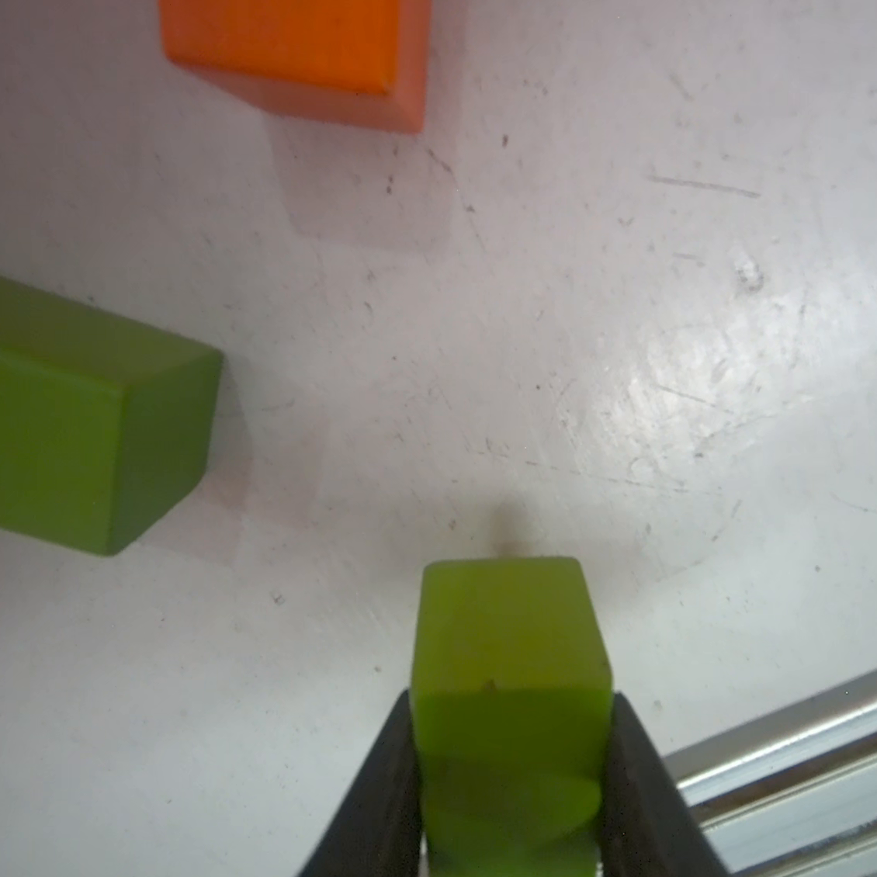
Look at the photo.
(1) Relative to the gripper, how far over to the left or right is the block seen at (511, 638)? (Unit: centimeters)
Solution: right: 0.1
